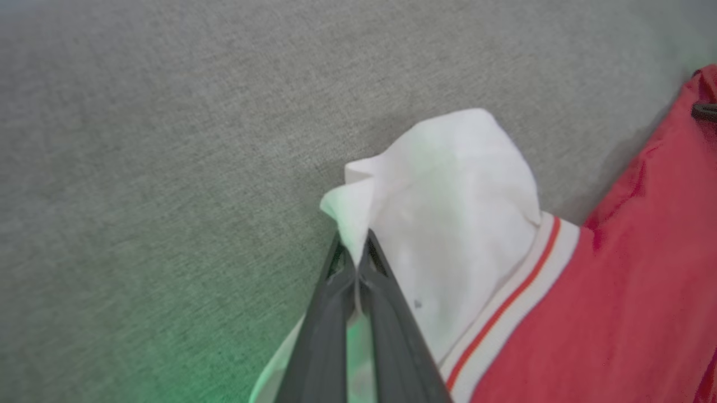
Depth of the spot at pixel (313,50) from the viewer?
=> approx. 5.6 inches
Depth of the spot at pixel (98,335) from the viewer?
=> approx. 3.8 inches
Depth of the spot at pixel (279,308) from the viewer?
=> approx. 4.4 inches
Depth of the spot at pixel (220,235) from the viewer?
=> approx. 4.4 inches
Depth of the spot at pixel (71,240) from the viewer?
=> approx. 4.0 inches
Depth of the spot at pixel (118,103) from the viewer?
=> approx. 4.6 inches
